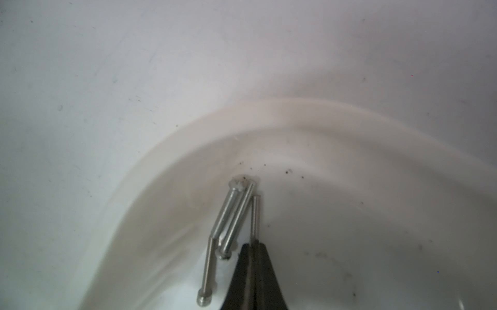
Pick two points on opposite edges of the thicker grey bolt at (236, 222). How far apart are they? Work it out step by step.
True size ≈ 4.4 cm
Edges: (220, 259), (255, 184)
Size in the image = √((255 − 220)² + (259 − 184)²) = 83 px
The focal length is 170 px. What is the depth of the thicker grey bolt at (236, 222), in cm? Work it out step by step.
Depth = focal length × true size ÷ size in the image = 170 × 4.4 ÷ 83 = 9.0 cm
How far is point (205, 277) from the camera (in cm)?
9.9
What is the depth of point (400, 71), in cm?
9.1
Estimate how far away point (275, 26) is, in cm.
10.0
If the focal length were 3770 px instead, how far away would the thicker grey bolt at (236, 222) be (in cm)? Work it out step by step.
Depth = focal length × true size ÷ size in the image = 3770 × 4.4 ÷ 83 = 199.9 cm
